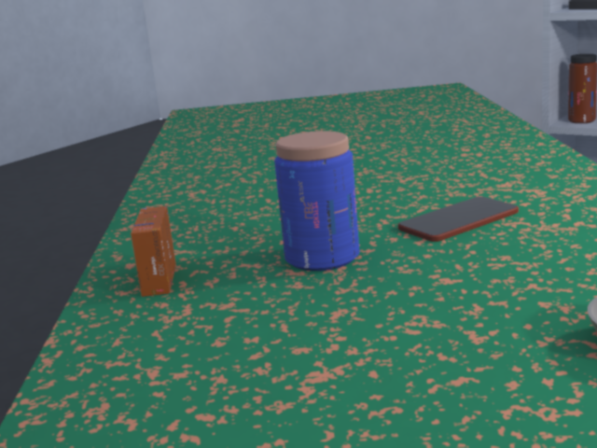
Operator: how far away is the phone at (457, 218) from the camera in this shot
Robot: 94.9 cm
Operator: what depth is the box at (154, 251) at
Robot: 81.9 cm
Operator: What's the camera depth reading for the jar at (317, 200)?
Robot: 82.2 cm
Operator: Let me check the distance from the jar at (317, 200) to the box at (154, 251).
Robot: 17.7 cm
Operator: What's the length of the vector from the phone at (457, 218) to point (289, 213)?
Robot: 23.0 cm
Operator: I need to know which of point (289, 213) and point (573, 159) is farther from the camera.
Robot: point (573, 159)
